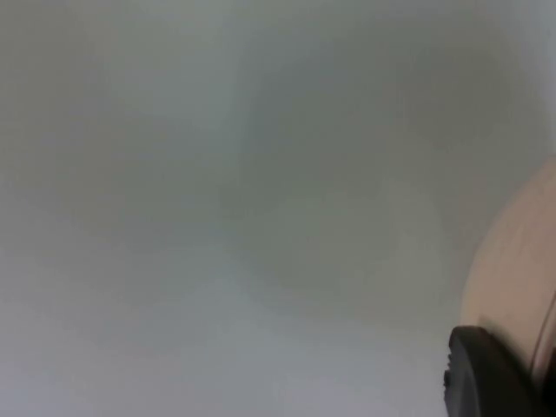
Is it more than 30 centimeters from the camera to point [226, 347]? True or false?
false
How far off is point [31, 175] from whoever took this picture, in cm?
18.6 centimeters
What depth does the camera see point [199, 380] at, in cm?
20.9 centimeters
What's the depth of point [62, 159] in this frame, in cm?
18.7 centimeters
